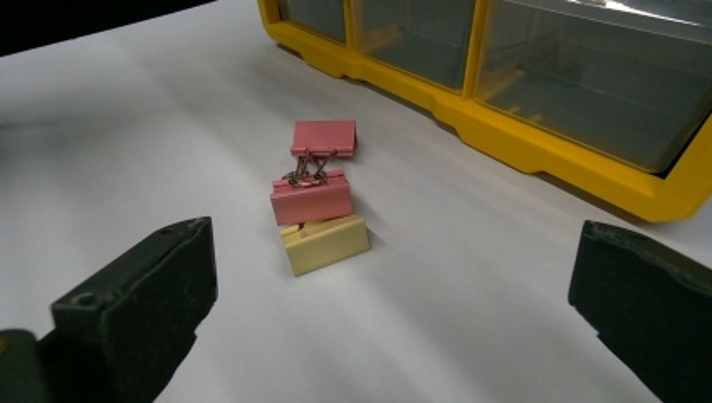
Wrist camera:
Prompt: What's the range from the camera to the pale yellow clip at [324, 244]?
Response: It's 182 mm away.

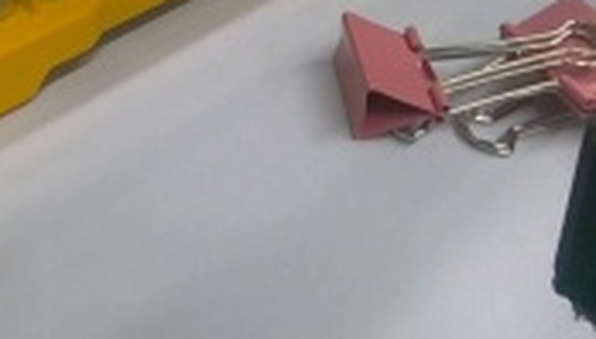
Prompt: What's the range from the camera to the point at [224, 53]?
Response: It's 261 mm away.

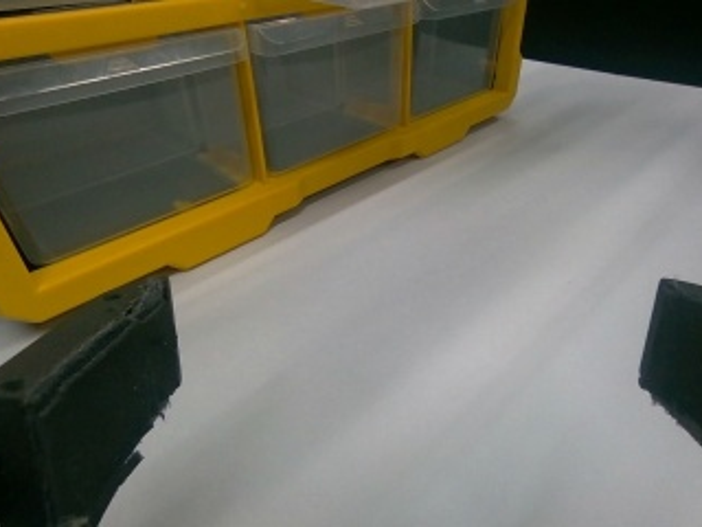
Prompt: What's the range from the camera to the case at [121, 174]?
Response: It's 216 mm away.

